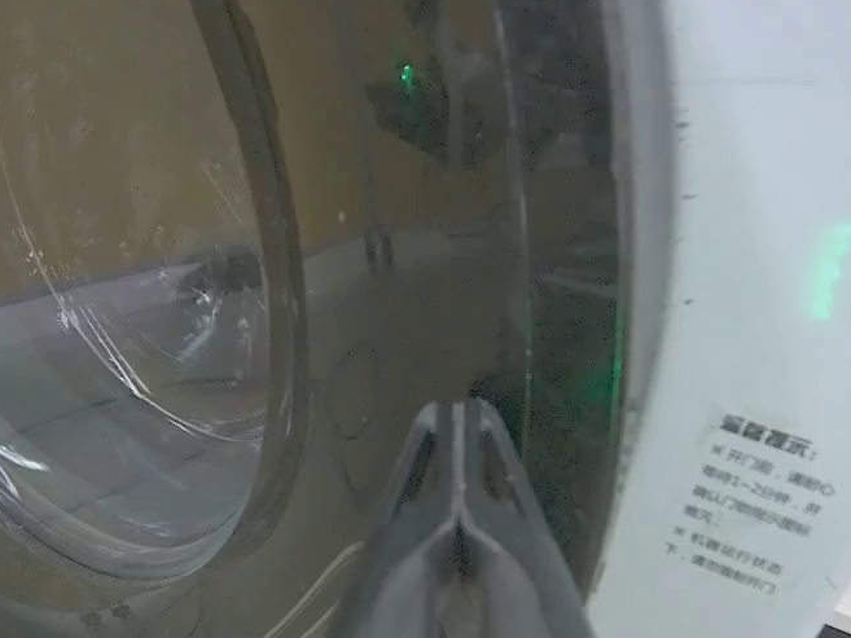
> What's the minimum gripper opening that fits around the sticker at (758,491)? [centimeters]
Approximately 3.1 cm
